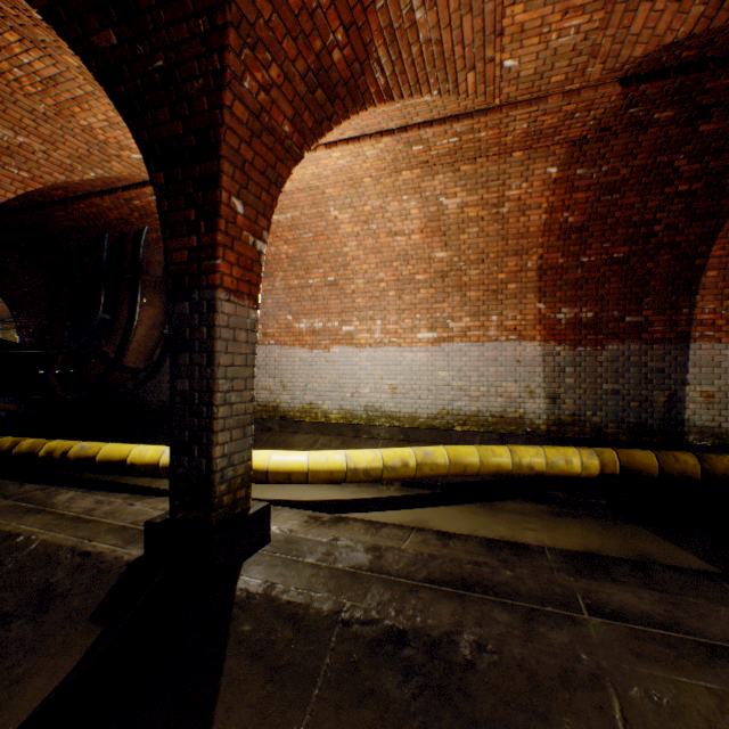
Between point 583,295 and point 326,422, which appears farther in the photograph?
point 326,422

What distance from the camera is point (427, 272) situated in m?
6.81

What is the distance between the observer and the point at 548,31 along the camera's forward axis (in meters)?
3.27

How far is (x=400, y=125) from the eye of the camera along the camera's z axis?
4.54 metres

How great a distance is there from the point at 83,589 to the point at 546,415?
642 cm

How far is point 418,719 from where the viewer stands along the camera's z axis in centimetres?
155

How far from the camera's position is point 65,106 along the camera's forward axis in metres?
4.27

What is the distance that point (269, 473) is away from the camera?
4.57 m

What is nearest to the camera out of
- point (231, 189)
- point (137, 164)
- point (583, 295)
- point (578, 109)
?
point (231, 189)

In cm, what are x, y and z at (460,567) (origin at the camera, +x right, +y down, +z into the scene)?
(65, 136, 244)

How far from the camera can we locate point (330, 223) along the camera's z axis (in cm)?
669

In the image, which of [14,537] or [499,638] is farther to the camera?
[14,537]

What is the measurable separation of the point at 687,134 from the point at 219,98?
5.52 m

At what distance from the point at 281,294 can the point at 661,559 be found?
7.27 meters

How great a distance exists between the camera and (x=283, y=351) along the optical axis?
8094 mm

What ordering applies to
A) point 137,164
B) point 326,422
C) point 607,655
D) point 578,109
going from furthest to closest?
point 326,422 → point 137,164 → point 578,109 → point 607,655

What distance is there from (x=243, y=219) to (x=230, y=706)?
285cm

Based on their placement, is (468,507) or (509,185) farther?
(509,185)

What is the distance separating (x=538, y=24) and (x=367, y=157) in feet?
7.73

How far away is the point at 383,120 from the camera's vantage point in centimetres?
436

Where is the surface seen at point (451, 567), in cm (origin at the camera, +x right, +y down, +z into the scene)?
(58, 136, 244)

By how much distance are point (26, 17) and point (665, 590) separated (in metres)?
6.87

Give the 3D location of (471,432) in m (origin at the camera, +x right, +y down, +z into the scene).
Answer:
(1.95, 1.24, 6.67)
